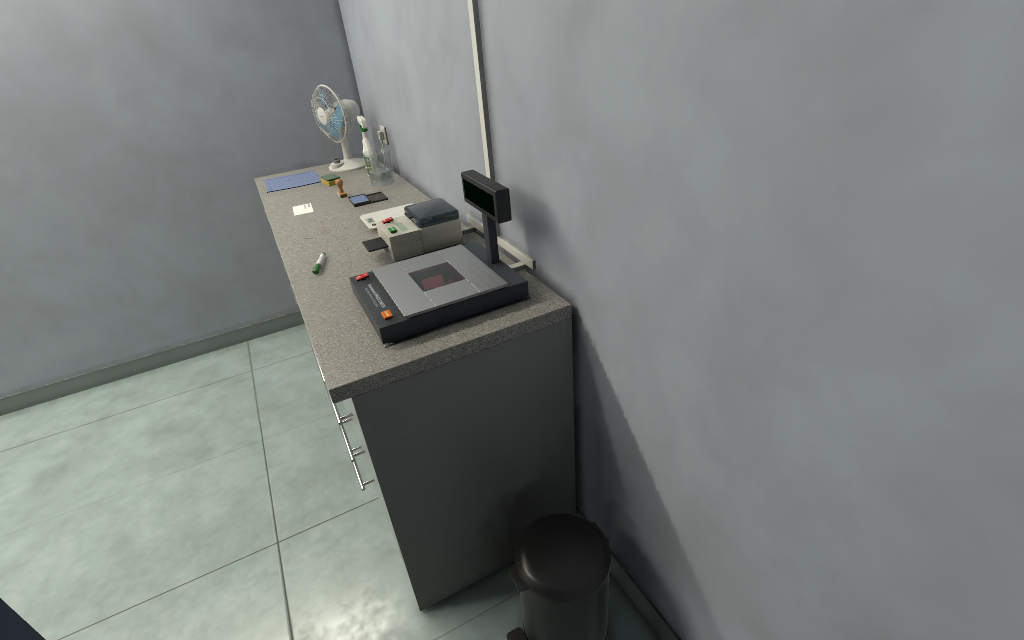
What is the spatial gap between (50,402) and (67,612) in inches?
57.65

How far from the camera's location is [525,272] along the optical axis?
1495mm

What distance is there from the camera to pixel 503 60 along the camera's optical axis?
4.159 feet

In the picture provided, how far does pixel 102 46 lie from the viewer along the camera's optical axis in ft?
7.196

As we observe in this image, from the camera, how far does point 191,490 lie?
6.856 ft

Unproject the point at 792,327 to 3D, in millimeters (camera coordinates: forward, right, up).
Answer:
(758, 414, -11)

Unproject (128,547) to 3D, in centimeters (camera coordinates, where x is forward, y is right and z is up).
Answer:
(188.2, -140.5, -83.3)

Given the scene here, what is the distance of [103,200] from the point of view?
2.428 m

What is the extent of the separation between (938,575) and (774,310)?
40.0cm

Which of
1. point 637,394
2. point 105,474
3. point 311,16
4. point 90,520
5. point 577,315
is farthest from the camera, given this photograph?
point 311,16

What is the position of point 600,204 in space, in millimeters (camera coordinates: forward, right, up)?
(1092, 188, 246)

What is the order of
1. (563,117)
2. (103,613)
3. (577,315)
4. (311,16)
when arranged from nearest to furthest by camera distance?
(563,117) < (577,315) < (103,613) < (311,16)

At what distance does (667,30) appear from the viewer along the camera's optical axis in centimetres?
79.2

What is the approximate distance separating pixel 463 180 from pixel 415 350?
0.508m

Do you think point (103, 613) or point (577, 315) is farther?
point (103, 613)

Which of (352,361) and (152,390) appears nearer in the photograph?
(352,361)

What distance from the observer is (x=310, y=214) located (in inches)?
82.08

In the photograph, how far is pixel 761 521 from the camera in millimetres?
951

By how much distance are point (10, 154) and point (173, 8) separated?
0.938 meters

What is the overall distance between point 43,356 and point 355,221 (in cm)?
195.1

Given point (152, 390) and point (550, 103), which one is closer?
point (550, 103)

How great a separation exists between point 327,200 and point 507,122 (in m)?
1.176

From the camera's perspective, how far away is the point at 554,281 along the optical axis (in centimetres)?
139.4
